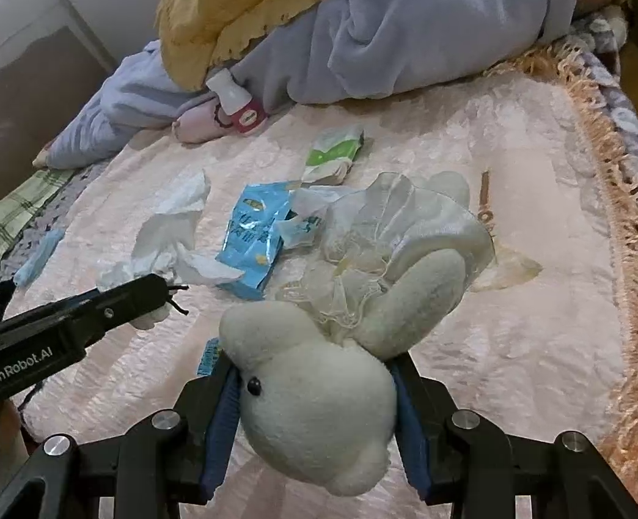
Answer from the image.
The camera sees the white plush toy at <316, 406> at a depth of 86 mm.
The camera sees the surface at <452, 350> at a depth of 182 mm.
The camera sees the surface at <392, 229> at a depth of 112 mm.
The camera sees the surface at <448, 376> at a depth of 173 mm.
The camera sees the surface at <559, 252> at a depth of 183 mm.
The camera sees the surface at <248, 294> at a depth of 309 mm.
